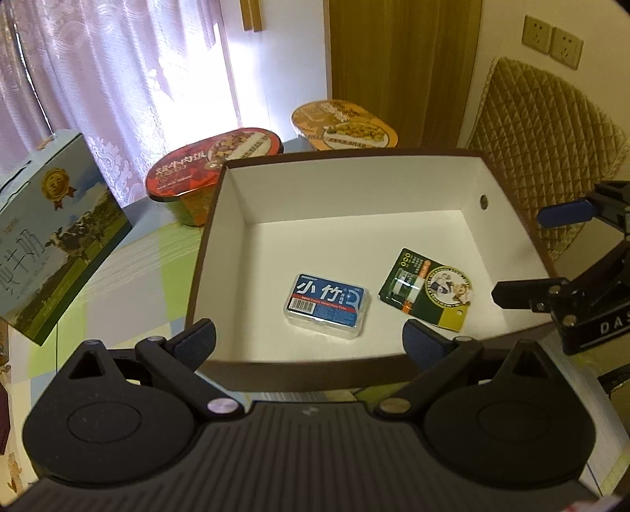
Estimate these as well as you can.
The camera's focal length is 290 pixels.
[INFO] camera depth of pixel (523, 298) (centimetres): 13.7
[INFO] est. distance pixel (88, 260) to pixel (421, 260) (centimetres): 50.3
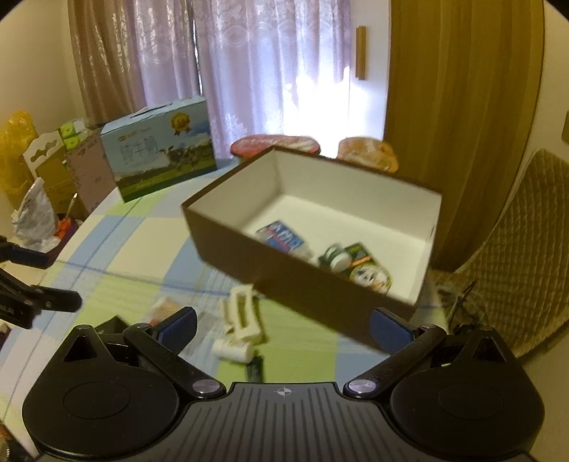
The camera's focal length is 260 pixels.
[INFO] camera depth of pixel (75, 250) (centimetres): 49.1
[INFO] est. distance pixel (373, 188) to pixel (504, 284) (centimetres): 56.2
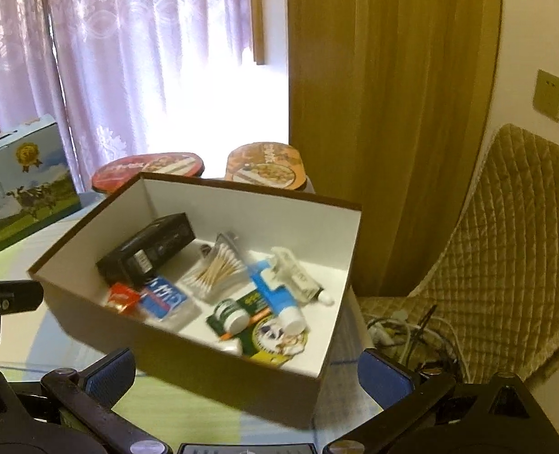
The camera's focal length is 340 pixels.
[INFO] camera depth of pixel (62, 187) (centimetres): 57.9
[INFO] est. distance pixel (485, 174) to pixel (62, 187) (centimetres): 90.2
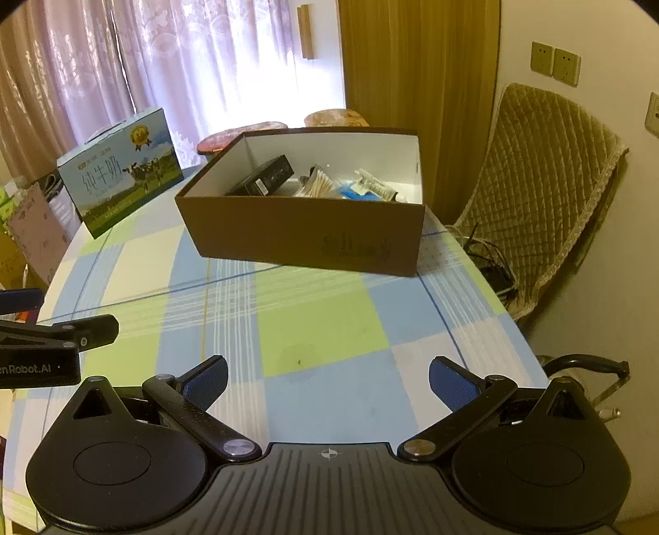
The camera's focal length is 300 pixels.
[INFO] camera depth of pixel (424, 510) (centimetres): 4.0
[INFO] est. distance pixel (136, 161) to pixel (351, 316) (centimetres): 58.8
